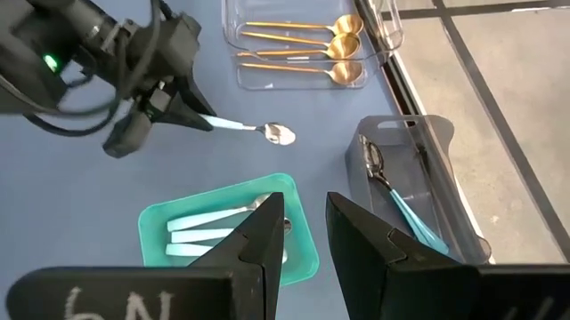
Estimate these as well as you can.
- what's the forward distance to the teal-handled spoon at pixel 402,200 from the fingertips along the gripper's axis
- To be level with the teal-handled spoon at pixel 402,200, the gripper must still advance 27 cm.
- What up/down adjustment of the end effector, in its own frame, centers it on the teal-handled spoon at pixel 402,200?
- The TCP, moving up or down in the tool frame to center on the teal-handled spoon at pixel 402,200, needs to go 14 cm down.
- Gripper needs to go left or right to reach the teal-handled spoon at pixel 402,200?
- The teal-handled spoon at pixel 402,200 is positioned to the gripper's right.
